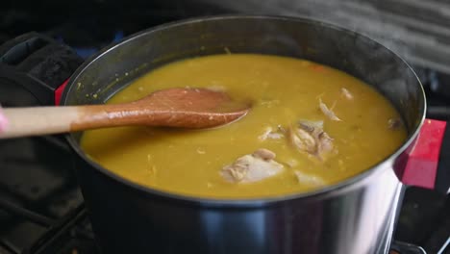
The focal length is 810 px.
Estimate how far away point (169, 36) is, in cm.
76.5
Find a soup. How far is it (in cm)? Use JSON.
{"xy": [260, 143], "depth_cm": 67.7}
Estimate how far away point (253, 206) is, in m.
0.511
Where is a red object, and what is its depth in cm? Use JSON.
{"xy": [424, 155], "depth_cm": 56.2}
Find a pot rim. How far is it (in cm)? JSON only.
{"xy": [260, 199], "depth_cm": 50.8}
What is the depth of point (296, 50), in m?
0.796
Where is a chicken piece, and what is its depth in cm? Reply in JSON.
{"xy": [252, 167], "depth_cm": 63.0}
